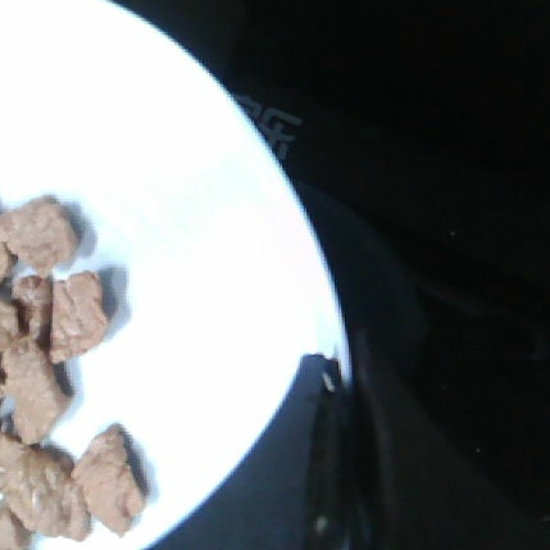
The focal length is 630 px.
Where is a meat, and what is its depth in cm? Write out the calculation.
Position in the image: (103, 473)
Edge pixels: (82, 491), (132, 475)
Size in the image = √((132 - 82)² + (491 - 475)²) = 52 px
Actual size ≈ 1.2 cm
Depth = focal length × actual size / size in the image = 630 × 1.2 / 52 = 14.5 cm
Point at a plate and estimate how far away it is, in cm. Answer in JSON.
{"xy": [60, 95], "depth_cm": 13.9}
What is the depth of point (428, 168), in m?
0.193
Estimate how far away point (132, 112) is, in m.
0.133
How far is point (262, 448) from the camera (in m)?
0.082
